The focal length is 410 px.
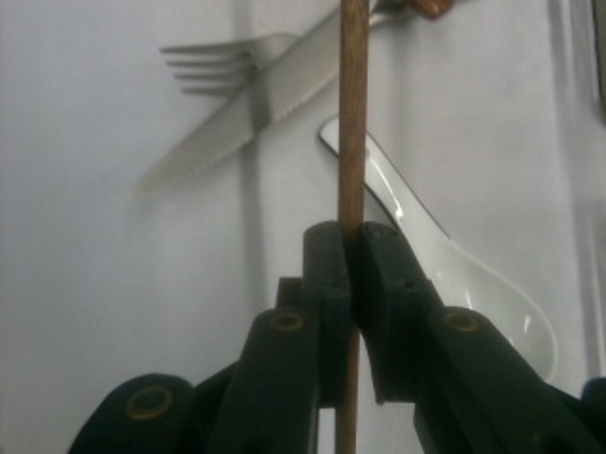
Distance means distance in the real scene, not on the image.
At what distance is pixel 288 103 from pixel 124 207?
0.075 metres

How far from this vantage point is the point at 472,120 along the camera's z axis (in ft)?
0.610

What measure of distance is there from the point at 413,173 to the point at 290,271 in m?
0.069

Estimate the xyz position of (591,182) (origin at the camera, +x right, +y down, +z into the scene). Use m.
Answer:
(0.139, -0.021, 0.194)

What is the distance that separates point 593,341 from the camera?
18.8cm

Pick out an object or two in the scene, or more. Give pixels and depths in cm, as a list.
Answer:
- brown chopstick [351,114]: 8.5 cm

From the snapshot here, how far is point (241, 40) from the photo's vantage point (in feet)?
0.560

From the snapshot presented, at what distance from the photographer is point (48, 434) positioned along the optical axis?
5.96 inches

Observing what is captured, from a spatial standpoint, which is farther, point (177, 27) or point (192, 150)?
point (177, 27)

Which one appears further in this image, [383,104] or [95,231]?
[383,104]

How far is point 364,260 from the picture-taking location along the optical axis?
0.086 meters

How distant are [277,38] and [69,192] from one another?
10.3cm

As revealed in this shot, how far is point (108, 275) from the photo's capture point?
15.8cm

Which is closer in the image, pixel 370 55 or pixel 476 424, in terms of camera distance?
pixel 476 424

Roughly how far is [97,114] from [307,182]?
0.086 meters

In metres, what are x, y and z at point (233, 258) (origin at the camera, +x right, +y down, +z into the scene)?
(-0.027, 0.012, 0.165)

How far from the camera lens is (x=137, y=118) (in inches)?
6.42

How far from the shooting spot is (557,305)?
186 millimetres
